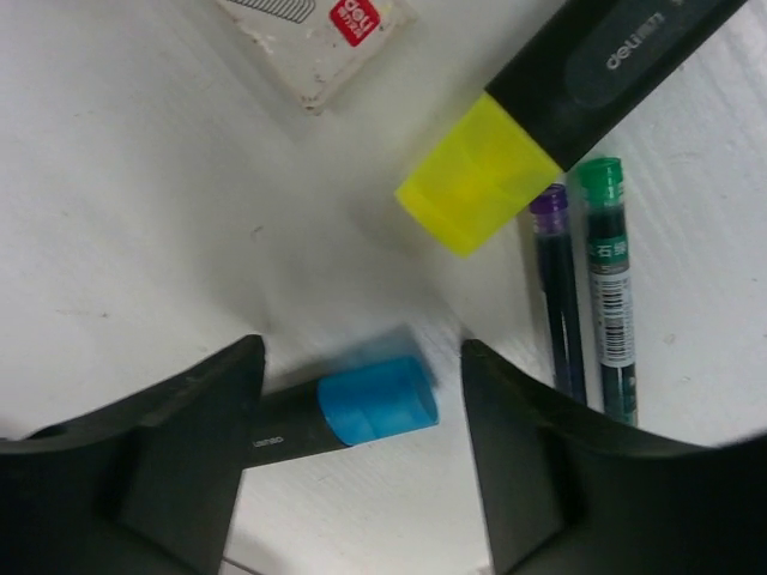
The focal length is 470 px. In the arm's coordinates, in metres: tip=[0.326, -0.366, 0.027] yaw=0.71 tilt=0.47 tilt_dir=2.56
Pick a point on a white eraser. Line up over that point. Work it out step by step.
White eraser: pixel (321, 35)
Spot straight below the gripper: (361, 344)
Offset right in the image ≈ -0.004 m
Offset up in the image ≈ 0.087 m
Image right, in the arm's axes = (cos(yaw), sin(yaw)) = (cos(0.71), sin(0.71)) = (0.758, 0.652)
Image up, in the arm's axes = (-sin(yaw), cos(yaw)) = (-0.652, 0.758)
Move = offset right · image right + offset up · image up = -0.004 · (0.758, 0.652) + 0.087 · (-0.652, 0.758) = (-0.060, 0.063) m
New position = tip + move = (0.326, -0.366) + (-0.060, 0.063) = (0.266, -0.303) m
Distance to move = √((-0.060)² + 0.063²) = 0.087 m
Lined up before the move (within 0.02 m)? 0.087 ≥ 0.02, so no
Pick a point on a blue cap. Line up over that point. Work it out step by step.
Blue cap: pixel (374, 401)
Spot straight below the gripper: (361, 344)
Offset right in the image ≈ 0.006 m
Offset up in the image ≈ -0.012 m
Image right, in the arm's axes = (cos(yaw), sin(yaw)) = (cos(0.71), sin(0.71)) = (0.758, 0.652)
Image up, in the arm's axes = (-sin(yaw), cos(yaw)) = (-0.652, 0.758)
Move = offset right · image right + offset up · image up = 0.006 · (0.758, 0.652) + (-0.012) · (-0.652, 0.758) = (0.012, -0.005) m
New position = tip + move = (0.326, -0.366) + (0.012, -0.005) = (0.338, -0.371) m
Distance to move = √(0.012² + (-0.005)²) = 0.013 m
Lined up before the move (within 0.02 m)? 0.013 < 0.02, so yes
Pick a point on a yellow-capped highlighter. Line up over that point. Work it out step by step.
Yellow-capped highlighter: pixel (470, 189)
Spot straight below the gripper: (361, 344)
Offset right in the image ≈ 0.029 m
Offset up in the image ≈ 0.055 m
Image right, in the arm's axes = (cos(yaw), sin(yaw)) = (cos(0.71), sin(0.71)) = (0.758, 0.652)
Image up, in the arm's axes = (-sin(yaw), cos(yaw)) = (-0.652, 0.758)
Move = offset right · image right + offset up · image up = 0.029 · (0.758, 0.652) + 0.055 · (-0.652, 0.758) = (-0.014, 0.061) m
New position = tip + move = (0.326, -0.366) + (-0.014, 0.061) = (0.312, -0.305) m
Distance to move = √((-0.014)² + 0.061²) = 0.063 m
Lined up before the move (within 0.02 m)? 0.063 ≥ 0.02, so no
